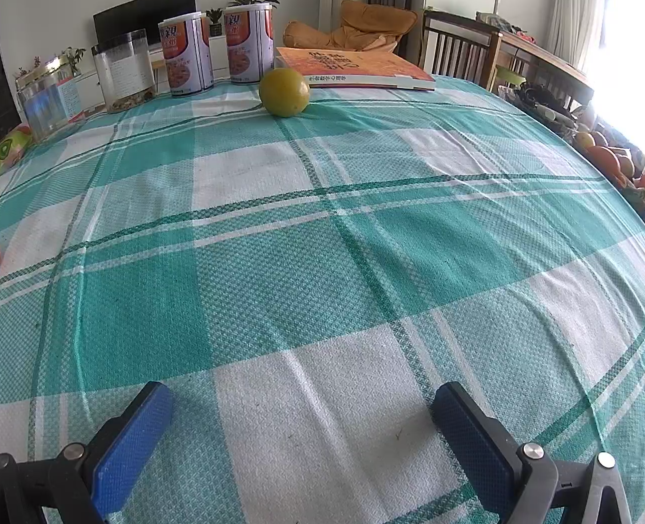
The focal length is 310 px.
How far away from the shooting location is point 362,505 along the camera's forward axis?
79mm

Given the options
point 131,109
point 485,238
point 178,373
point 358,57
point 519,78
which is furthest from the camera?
point 519,78

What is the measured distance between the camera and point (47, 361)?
10.0 cm

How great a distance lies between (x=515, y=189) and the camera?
0.22 m

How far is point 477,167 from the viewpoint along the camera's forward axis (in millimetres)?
235

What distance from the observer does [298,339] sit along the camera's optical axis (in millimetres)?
122

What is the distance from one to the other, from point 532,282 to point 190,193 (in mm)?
221

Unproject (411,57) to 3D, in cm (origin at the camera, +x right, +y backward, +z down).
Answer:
(69.6, -191.3, -157.4)

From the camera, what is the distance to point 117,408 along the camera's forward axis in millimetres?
93

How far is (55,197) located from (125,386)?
217 mm

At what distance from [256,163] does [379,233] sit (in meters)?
0.11

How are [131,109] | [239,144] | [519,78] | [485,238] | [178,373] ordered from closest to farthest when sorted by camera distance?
[178,373]
[485,238]
[239,144]
[131,109]
[519,78]

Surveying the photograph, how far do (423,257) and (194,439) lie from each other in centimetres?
13.6

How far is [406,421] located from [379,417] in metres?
0.01

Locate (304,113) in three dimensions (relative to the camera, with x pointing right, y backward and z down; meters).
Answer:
(-0.016, -0.282, -0.148)

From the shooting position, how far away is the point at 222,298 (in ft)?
0.44

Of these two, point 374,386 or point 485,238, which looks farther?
point 485,238

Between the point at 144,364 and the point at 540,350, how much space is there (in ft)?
0.61

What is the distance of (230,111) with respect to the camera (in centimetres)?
29.3

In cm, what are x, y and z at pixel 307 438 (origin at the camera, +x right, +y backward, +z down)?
(-0.5, -9.5, 6.1)

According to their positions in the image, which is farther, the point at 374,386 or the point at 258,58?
the point at 258,58

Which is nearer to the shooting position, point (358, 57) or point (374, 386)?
point (374, 386)

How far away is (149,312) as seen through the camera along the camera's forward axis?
125 millimetres
